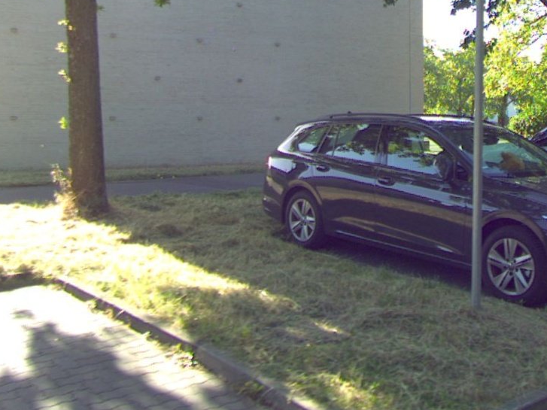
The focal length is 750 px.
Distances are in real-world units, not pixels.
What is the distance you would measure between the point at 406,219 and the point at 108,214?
3860mm

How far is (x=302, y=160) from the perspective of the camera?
824cm

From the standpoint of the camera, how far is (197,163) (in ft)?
70.7

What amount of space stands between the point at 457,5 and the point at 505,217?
11.6m

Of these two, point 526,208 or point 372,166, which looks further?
point 372,166

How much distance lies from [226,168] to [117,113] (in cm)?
455

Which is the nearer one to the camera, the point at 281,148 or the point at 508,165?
the point at 508,165

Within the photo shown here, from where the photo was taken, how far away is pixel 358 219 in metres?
7.47

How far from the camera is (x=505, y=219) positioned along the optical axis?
645 cm

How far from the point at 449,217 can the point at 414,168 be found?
57 cm

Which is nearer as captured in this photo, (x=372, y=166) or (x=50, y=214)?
(x=372, y=166)

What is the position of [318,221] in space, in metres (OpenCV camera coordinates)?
(0.49, 0.17, 8.02)

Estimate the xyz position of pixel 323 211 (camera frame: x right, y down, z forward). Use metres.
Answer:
(0.53, 0.05, 7.96)

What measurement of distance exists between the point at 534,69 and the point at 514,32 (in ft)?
23.2

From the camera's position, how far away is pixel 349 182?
24.6 feet

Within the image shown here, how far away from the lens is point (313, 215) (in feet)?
26.6

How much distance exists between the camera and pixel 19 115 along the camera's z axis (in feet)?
65.6

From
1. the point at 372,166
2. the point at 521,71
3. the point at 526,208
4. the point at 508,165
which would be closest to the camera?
the point at 526,208

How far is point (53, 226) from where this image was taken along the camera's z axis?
8262 mm

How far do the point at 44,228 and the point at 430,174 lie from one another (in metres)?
4.17

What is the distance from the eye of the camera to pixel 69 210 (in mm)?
9069

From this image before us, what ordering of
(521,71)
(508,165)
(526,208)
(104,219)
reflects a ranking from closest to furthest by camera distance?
(526,208)
(508,165)
(104,219)
(521,71)

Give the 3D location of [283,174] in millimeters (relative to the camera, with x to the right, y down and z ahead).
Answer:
(115, -330, 8492)
